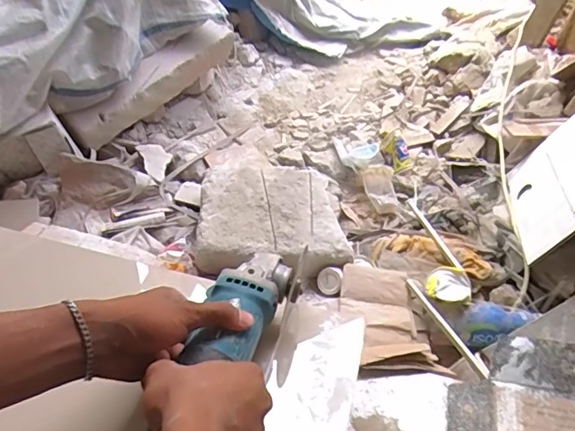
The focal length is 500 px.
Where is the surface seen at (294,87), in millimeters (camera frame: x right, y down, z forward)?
(19, -342, 1324)

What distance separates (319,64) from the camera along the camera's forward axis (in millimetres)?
1416

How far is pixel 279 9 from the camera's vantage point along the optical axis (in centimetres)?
154.9

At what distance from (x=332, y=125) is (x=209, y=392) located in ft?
2.982

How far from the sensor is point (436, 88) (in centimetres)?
128.4

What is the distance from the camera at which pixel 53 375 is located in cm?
38.0

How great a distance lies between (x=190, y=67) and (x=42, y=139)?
36.2cm

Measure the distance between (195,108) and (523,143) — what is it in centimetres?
71.0

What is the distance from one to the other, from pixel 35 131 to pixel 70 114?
0.298ft

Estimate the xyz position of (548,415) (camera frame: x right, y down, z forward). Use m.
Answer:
(0.295, 0.227, 0.566)

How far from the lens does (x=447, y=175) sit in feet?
3.382

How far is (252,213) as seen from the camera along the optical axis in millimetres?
837

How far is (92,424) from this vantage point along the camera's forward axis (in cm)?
44.0

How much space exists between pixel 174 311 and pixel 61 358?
0.096m

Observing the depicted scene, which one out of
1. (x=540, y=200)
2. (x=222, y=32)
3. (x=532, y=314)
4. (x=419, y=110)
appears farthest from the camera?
(x=419, y=110)

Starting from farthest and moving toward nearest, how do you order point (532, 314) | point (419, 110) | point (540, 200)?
point (419, 110), point (540, 200), point (532, 314)

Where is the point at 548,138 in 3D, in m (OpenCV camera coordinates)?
(0.496, -0.146, 0.950)

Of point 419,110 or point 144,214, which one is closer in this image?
point 144,214

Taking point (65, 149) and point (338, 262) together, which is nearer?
point (338, 262)

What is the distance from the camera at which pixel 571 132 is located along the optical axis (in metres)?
0.906

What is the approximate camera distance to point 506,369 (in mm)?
598

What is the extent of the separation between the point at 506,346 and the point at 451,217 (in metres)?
0.312

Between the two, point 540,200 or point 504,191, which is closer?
point 540,200
